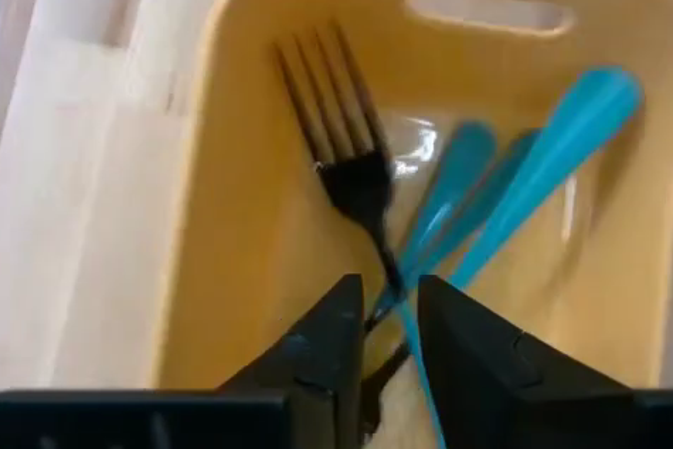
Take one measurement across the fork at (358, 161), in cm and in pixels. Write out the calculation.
Physical span ≈ 2.5 cm
Endpoints: (319, 176), (387, 152)
Span in the image = √((387 − 319)² + (176 − 152)²) = 72 px
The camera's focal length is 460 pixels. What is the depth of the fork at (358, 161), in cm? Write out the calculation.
Depth = focal length × physical span ÷ span in the image = 460 × 2.5 ÷ 72 = 16.0 cm
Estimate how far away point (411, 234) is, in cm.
17.3
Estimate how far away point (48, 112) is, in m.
0.186
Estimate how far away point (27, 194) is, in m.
0.184
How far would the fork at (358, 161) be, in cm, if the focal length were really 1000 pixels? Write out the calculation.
Depth = focal length × physical span ÷ span in the image = 1000 × 2.5 ÷ 72 = 34.7 cm
